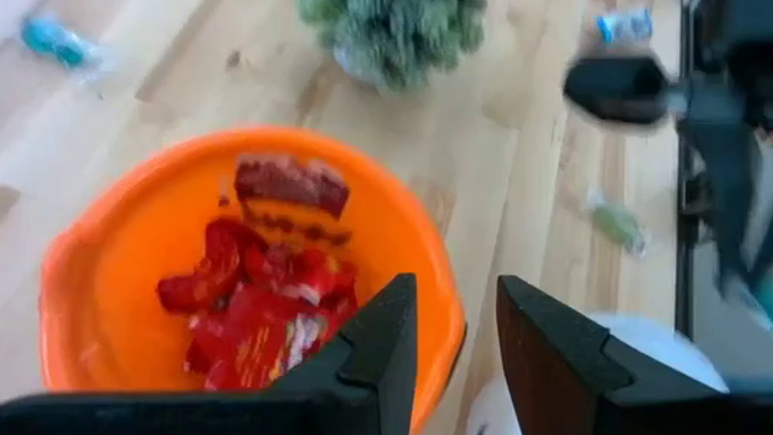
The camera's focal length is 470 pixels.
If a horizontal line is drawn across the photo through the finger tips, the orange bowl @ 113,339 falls below it.
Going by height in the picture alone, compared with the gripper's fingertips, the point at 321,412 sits lower.
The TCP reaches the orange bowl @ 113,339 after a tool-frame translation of 14.5 cm left, 6.7 cm down and 7.6 cm forward.
